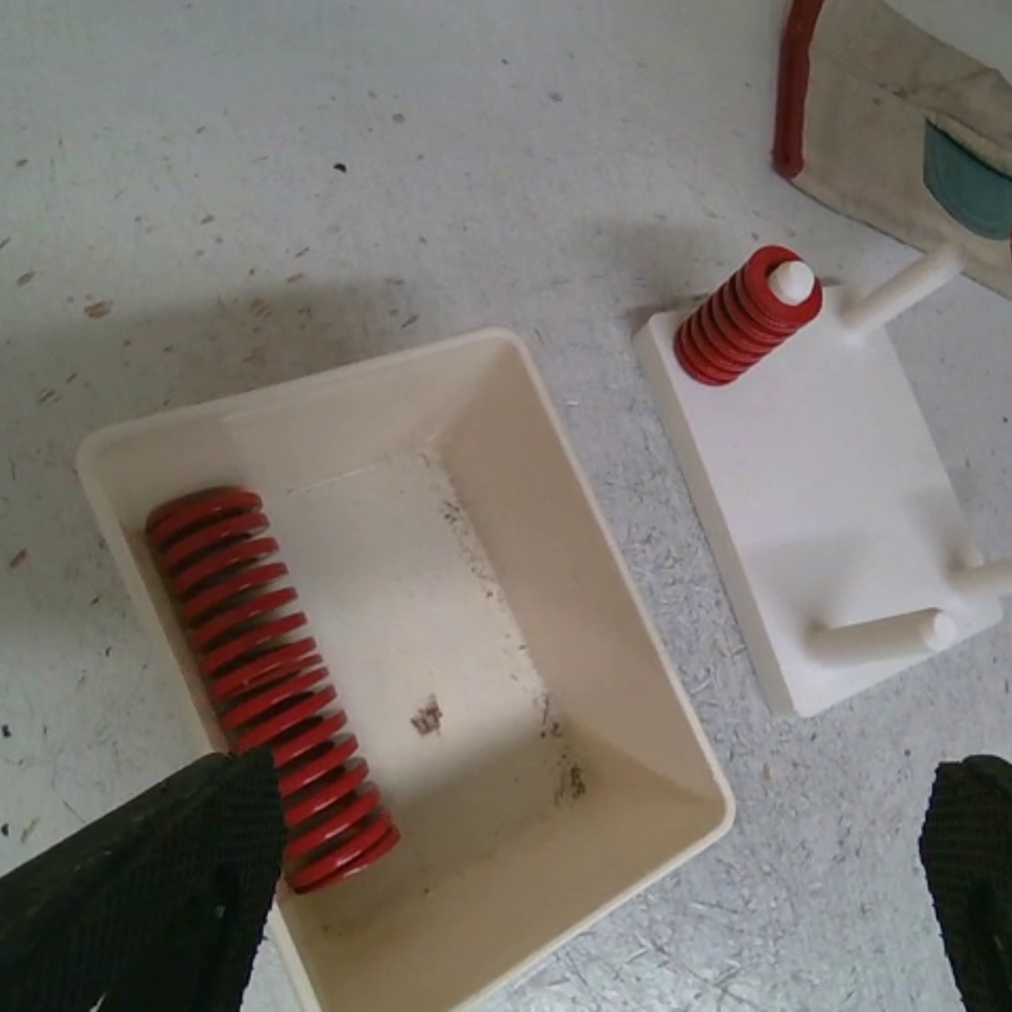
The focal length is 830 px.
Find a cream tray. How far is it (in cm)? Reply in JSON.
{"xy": [616, 635], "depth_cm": 22.6}
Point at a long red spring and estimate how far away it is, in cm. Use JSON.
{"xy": [268, 684], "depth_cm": 21.2}
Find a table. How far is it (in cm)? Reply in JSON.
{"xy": [344, 190], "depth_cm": 29.1}
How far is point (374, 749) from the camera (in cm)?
24.6
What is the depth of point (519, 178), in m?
0.324
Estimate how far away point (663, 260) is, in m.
0.343
